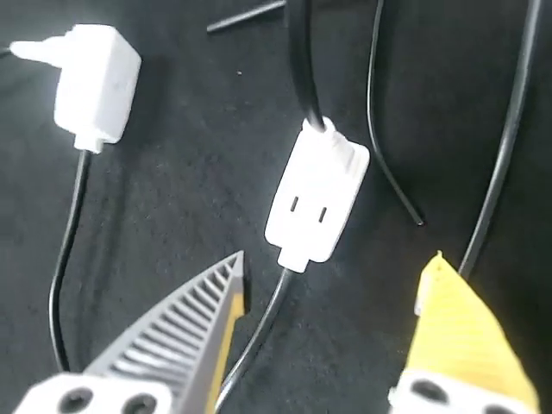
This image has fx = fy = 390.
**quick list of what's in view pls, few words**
two white plastic pieces, dark cables, gripper fingers, dark surface

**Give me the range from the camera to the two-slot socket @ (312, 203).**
15.1 cm

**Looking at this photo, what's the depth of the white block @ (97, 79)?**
18.1 cm

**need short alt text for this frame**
Gripper over white electrical parts and cables

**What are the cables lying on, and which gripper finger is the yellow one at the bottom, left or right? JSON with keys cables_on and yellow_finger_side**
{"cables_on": "dark surface", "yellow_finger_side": "right"}

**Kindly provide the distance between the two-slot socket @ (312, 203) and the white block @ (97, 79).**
11.5 cm

